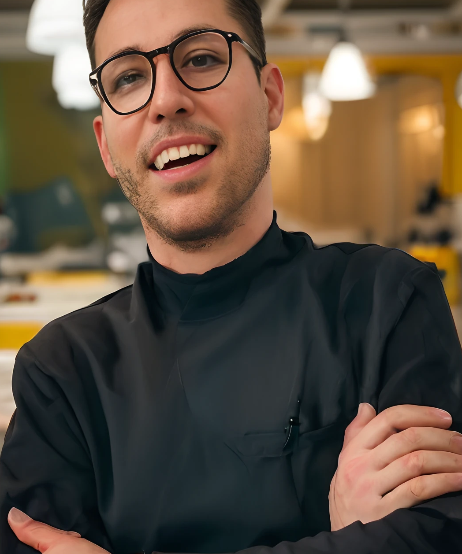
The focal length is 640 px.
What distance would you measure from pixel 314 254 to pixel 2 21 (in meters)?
4.58

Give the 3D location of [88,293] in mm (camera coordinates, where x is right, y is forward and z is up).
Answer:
(-726, 3227, -87)

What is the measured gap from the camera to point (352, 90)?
318cm

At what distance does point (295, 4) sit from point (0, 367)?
166 inches

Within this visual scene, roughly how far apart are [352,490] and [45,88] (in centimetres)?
541

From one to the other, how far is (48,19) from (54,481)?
1.48 metres

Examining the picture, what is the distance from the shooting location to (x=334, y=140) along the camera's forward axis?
5.96 meters

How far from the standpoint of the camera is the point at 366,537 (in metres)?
0.73

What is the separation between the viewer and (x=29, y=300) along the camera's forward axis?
3.24m

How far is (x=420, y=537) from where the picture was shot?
721mm

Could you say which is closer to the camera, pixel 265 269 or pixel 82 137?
pixel 265 269

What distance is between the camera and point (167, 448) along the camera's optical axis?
885 millimetres

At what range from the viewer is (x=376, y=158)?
19.9ft

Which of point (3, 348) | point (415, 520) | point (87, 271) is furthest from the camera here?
point (87, 271)

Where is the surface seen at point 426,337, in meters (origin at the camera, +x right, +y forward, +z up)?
(0.25, 0.82, -0.08)

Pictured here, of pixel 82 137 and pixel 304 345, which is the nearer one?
pixel 304 345

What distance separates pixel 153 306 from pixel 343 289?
30cm

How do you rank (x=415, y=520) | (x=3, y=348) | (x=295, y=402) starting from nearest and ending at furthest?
(x=415, y=520) → (x=295, y=402) → (x=3, y=348)

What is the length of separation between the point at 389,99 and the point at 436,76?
456mm

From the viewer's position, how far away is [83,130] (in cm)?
564

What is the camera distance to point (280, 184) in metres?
5.80

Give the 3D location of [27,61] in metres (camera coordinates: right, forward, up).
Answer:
(-1.72, 5.32, 1.83)

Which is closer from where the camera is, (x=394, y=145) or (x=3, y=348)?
(x=3, y=348)
